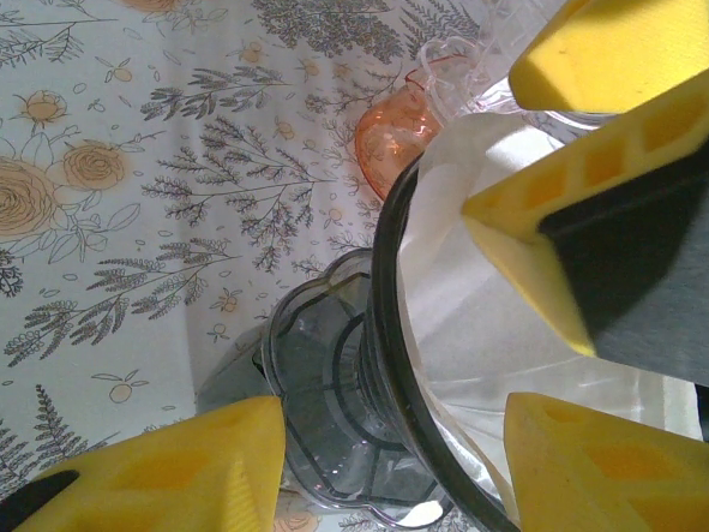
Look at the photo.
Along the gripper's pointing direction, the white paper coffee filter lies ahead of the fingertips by 6 cm.
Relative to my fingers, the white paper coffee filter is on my right.
